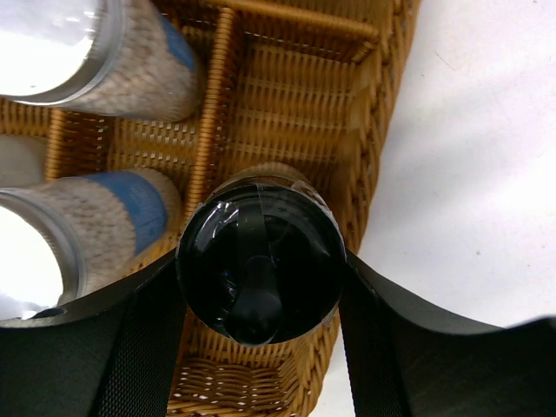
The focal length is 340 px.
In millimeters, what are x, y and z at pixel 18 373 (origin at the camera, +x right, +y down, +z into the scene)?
(-42, 26, 55)

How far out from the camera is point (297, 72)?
23.4cm

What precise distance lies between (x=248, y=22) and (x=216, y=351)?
23.8 centimetres

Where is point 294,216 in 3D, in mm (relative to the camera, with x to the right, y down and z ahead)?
(6, 2, 110)

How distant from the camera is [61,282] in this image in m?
0.113

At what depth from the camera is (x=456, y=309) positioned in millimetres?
277

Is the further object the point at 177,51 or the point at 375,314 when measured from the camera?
the point at 177,51

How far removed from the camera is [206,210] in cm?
11.2

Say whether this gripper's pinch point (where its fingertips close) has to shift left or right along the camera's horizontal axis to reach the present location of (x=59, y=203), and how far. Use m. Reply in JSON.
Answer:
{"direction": "left", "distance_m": 0.077}

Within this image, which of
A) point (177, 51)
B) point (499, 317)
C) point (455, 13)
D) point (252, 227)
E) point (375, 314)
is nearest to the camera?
point (375, 314)

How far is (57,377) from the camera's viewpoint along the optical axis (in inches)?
2.38

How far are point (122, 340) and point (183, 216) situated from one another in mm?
158

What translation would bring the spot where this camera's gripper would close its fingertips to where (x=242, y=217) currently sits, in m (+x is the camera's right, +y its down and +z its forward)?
(-0.005, -0.015, -0.040)

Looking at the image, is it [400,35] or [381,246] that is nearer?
[400,35]

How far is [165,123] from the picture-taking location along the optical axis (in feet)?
0.784

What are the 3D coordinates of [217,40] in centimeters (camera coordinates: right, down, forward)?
(-3.3, -9.5, 18.8)

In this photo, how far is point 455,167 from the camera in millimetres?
254

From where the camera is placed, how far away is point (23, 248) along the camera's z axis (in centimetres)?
10.6

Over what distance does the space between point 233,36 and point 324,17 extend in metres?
0.053

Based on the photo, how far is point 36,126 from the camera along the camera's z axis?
0.241 metres

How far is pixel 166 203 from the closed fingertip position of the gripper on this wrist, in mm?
91

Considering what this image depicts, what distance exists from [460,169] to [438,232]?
0.050 m

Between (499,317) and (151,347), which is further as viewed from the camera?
(499,317)

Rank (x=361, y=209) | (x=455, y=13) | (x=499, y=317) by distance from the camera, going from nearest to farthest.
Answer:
(x=361, y=209)
(x=455, y=13)
(x=499, y=317)

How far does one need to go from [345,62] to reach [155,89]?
13.0cm

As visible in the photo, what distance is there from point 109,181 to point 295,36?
139 mm

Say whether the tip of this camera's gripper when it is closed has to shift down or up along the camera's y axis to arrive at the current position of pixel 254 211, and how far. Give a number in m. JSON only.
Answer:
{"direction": "up", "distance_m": 0.017}
